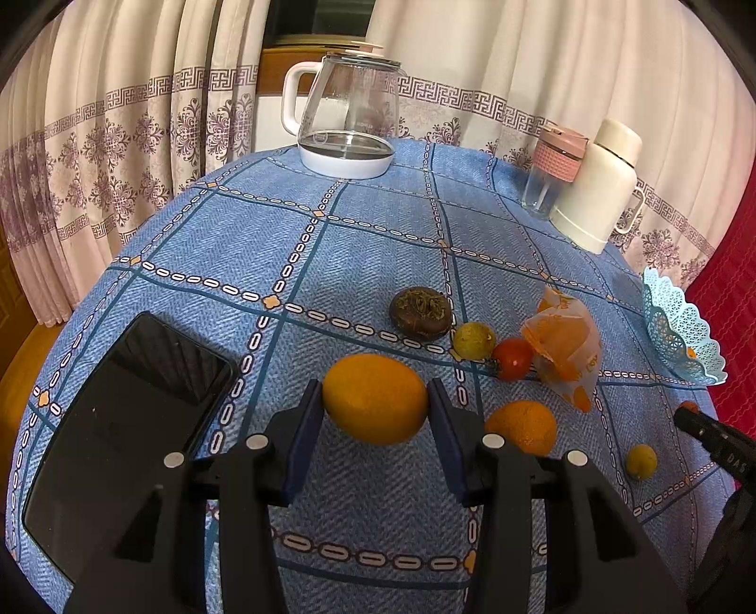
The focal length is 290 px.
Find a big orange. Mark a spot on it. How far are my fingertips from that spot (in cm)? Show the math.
Where the fingertips would meet: pixel (374, 386), depth ≈ 13.1 cm
Big orange: pixel (376, 399), depth ≈ 10.3 cm
Forward = object depth - fingertip depth = 10.3 - 13.1 = -2.8 cm
Right of the fingertips ≈ 0.1 cm
Down from the fingertips ≈ -0.2 cm
Distance = √(forward² + right² + down²) = √((-2.8)² + 0.1² + (-0.2)²) = 2.8 cm
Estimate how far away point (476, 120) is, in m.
0.437
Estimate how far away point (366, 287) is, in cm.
21.2
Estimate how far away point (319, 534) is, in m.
0.093
